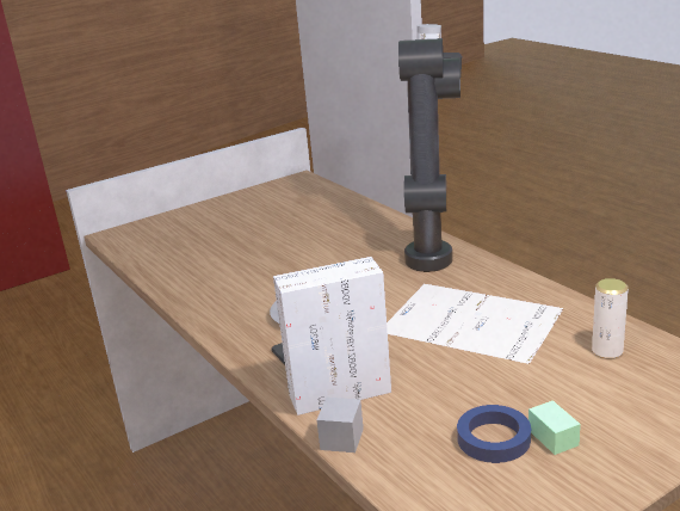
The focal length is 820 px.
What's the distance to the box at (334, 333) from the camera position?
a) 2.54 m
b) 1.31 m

b

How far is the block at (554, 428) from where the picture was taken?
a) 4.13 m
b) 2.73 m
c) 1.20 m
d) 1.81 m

c

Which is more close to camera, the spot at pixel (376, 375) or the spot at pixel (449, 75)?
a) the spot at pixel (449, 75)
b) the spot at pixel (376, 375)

b

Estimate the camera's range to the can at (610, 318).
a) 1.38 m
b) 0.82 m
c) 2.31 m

a

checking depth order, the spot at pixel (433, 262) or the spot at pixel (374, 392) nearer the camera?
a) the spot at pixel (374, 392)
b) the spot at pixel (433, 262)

a

